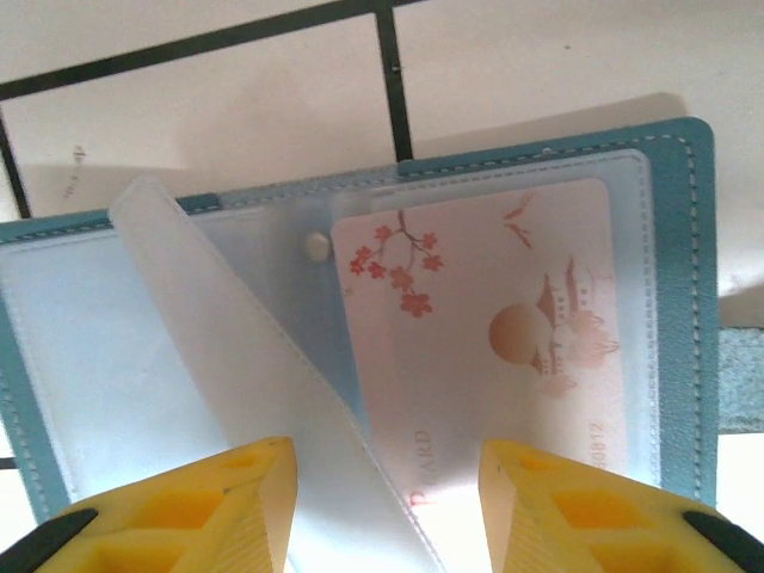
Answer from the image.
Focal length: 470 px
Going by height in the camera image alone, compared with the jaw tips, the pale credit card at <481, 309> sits higher.
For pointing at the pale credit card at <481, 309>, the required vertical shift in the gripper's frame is up.
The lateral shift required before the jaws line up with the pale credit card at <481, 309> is 1.9 cm to the right.
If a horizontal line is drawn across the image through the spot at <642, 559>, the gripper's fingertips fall above it.
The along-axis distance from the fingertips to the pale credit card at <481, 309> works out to 1.6 cm.
